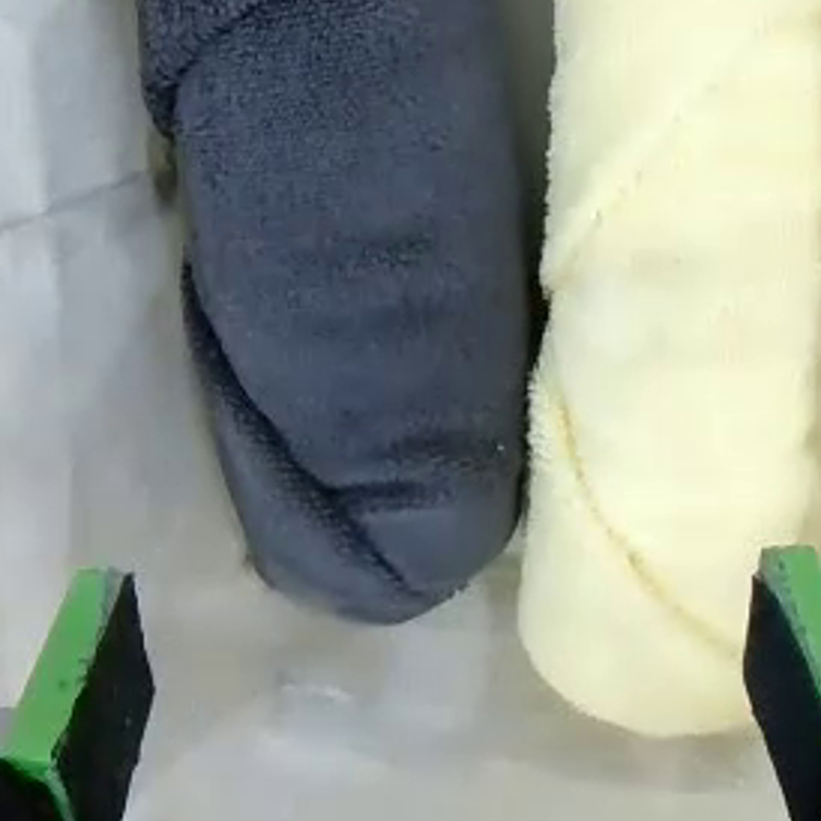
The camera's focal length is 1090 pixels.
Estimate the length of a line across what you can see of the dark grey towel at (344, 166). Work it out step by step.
Real span ≈ 7.3 cm
Opposite edges: (180, 182), (514, 151)
Span in the image = √((514 - 180)² + (182 - 151)²) = 335 px
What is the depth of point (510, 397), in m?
0.247
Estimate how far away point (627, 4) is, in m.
0.204
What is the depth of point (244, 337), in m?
0.232
